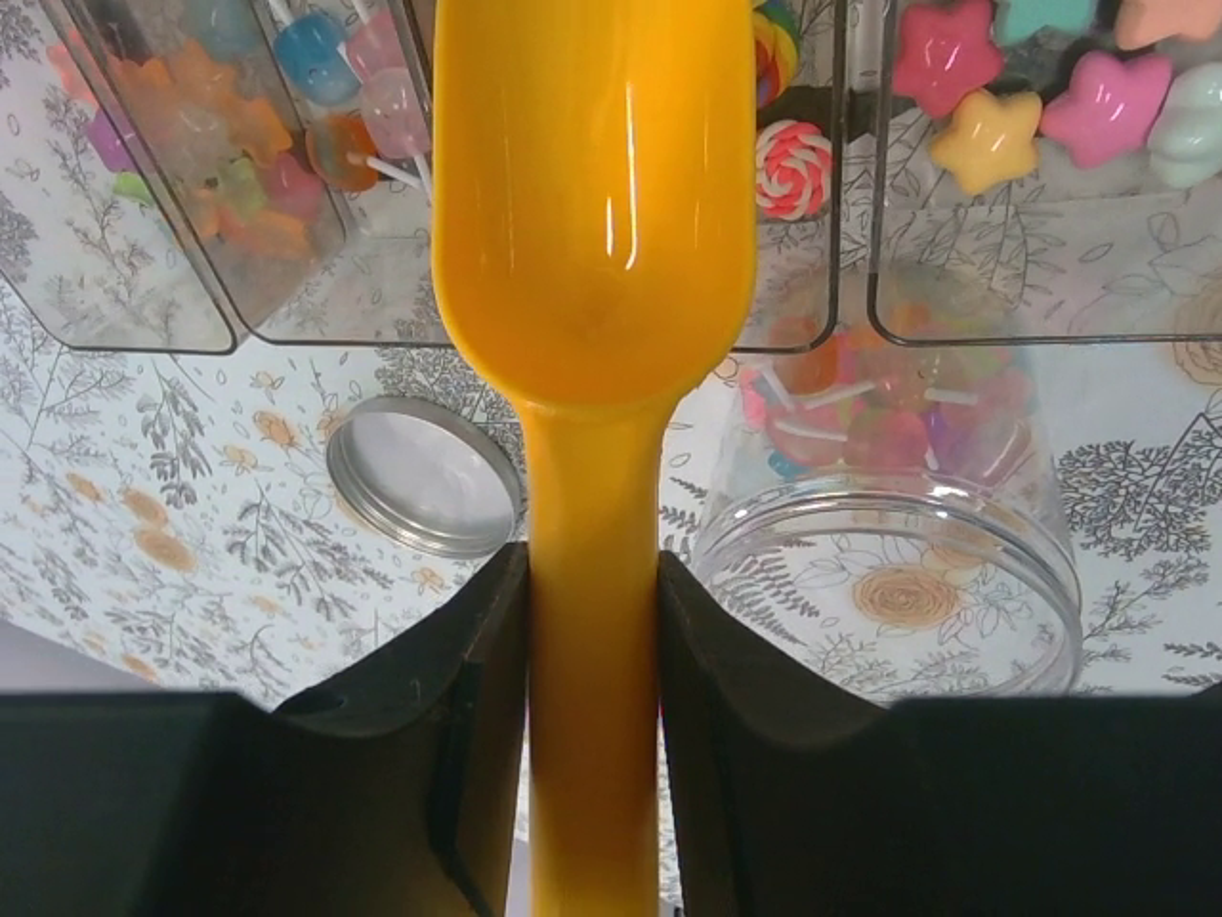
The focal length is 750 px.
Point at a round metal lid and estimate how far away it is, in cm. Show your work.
Location: (413, 467)
Edges: (335, 432), (516, 522)
Apparent size = √((516 − 335)² + (522 − 432)²) = 202 px
Actual size ≈ 8.6 cm
Depth = focal length × actual size ÷ apparent size = 750 × 8.6 ÷ 202 = 31.9 cm
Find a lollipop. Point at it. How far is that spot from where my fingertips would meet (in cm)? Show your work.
Where the fingertips would meet: at (589, 556), depth ≈ 14.9 cm
Lollipop: at (791, 148), depth ≈ 17.3 cm
Forward = object depth − fingertip depth = 17.3 − 14.9 = 2.4 cm
Right of the fingertips ≈ 4.7 cm
Down from the fingertips ≈ -9.2 cm
Distance = √(forward² + right² + down²) = √(2.4² + 4.7² + (-9.2)²) = 10.6 cm
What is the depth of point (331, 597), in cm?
42.9
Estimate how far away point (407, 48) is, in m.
0.192
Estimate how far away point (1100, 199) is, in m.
0.180
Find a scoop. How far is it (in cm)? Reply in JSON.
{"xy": [596, 123], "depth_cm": 13.5}
